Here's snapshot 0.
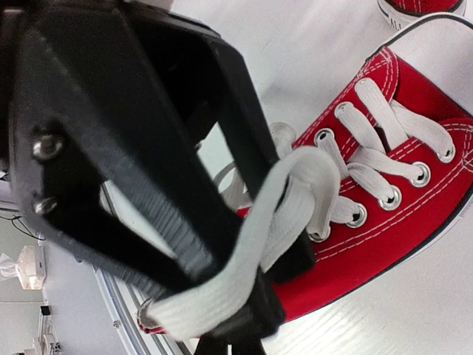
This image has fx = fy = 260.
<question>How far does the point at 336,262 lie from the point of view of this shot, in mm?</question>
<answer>93 mm</answer>
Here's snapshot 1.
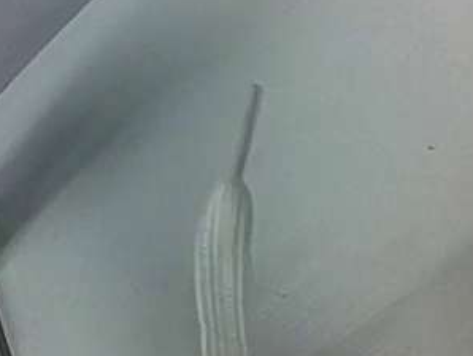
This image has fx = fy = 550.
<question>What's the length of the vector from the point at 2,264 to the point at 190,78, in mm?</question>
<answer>225 mm</answer>
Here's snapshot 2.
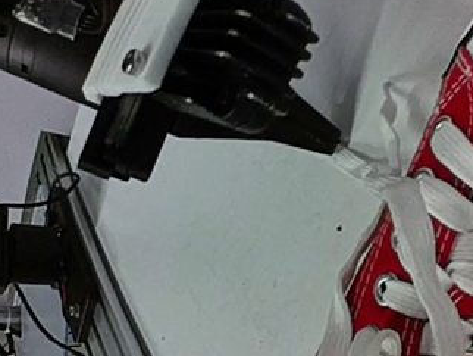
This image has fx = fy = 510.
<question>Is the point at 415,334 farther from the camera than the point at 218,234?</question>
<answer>No</answer>
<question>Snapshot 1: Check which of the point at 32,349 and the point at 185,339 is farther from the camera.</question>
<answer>The point at 32,349</answer>
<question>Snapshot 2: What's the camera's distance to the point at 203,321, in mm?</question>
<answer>315 mm</answer>
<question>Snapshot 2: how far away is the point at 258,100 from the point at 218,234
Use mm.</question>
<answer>140 mm</answer>
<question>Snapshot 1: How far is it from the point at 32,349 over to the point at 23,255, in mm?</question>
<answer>81 mm</answer>
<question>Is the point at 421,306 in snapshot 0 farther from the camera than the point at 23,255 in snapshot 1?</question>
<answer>No</answer>
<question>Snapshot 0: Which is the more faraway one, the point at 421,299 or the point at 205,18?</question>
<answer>The point at 205,18</answer>
